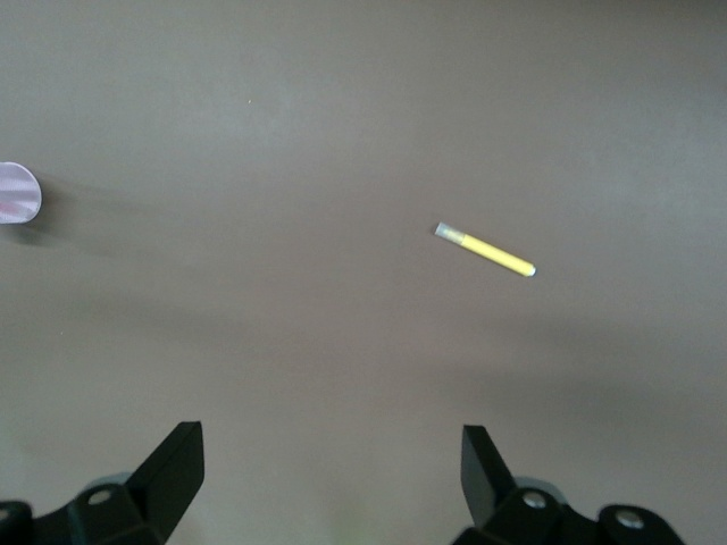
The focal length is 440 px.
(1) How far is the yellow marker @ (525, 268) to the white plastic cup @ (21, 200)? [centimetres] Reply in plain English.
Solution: Straight-line distance, the yellow marker @ (525, 268) to the white plastic cup @ (21, 200): 64.8 centimeters.
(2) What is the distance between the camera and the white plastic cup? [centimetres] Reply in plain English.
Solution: Along the camera's viewing axis, the white plastic cup is 56.1 centimeters out.
